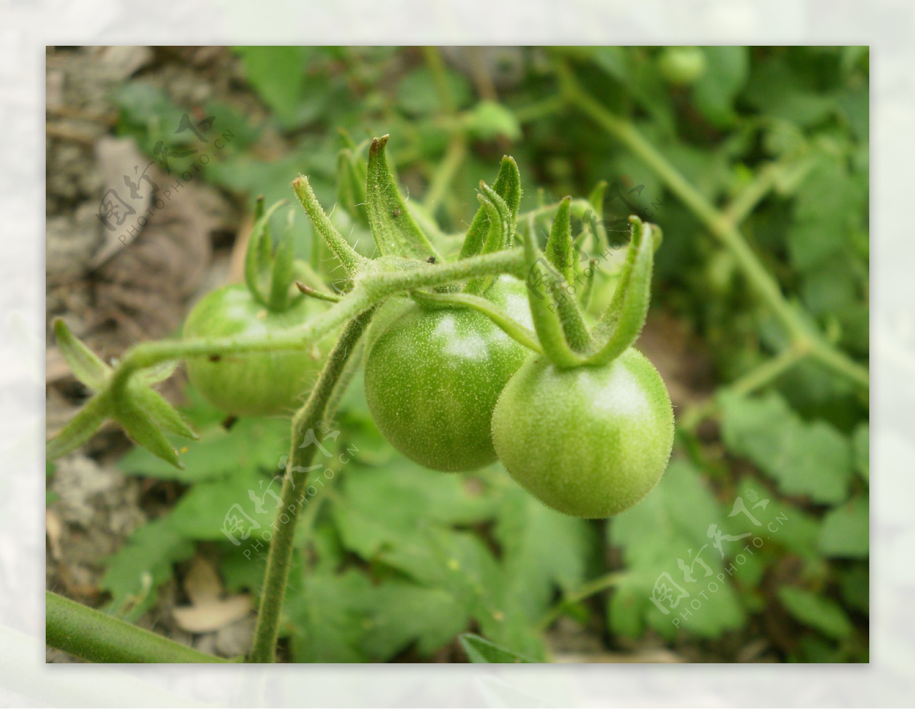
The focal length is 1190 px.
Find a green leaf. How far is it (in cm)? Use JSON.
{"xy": [663, 553], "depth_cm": 27.3}
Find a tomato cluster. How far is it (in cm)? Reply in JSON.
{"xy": [470, 359], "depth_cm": 17.0}
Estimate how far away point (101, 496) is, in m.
0.255
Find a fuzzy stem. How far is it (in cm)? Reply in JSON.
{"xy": [291, 493], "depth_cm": 18.9}
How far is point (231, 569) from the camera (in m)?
0.254
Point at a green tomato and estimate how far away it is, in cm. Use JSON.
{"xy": [442, 377], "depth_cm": 16.9}
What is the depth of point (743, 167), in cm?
36.0
